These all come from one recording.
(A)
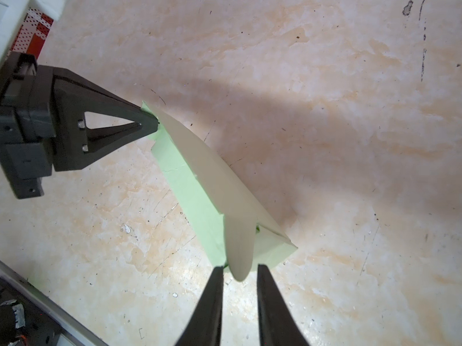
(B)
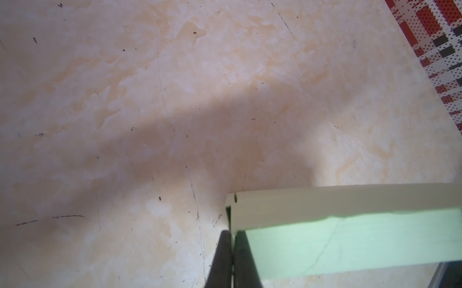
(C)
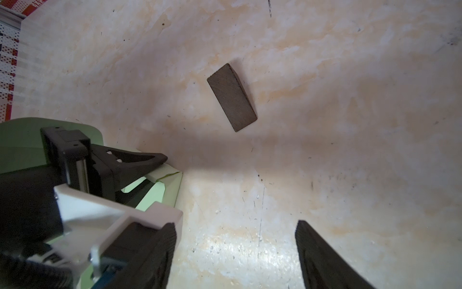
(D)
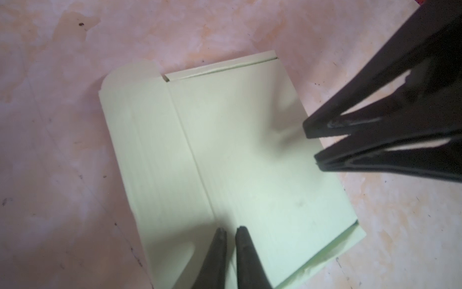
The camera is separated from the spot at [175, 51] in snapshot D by 175 millimetres.
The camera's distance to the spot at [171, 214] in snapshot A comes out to 306 millimetres.
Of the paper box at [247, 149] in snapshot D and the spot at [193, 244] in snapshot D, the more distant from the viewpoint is the paper box at [247, 149] in snapshot D.
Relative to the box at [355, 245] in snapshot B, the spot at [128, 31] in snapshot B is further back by 106 millimetres.
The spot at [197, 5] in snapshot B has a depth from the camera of 249 millimetres.
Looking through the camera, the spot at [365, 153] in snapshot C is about 140 millimetres away.
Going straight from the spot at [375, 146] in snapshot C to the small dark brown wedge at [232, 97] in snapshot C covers 138 millimetres.
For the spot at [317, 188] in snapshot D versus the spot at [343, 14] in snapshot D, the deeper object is the spot at [343, 14] in snapshot D.
